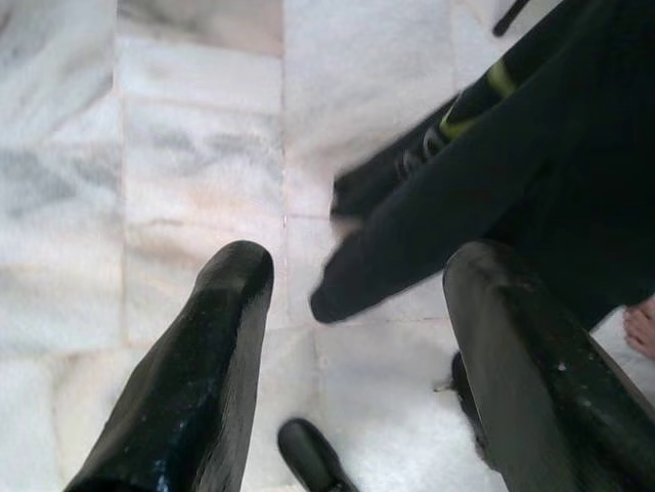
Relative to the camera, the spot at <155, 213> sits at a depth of 69.4 centimeters.
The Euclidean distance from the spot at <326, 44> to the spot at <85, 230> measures 53.7 centimeters.
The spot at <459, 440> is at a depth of 64.5 centimeters.
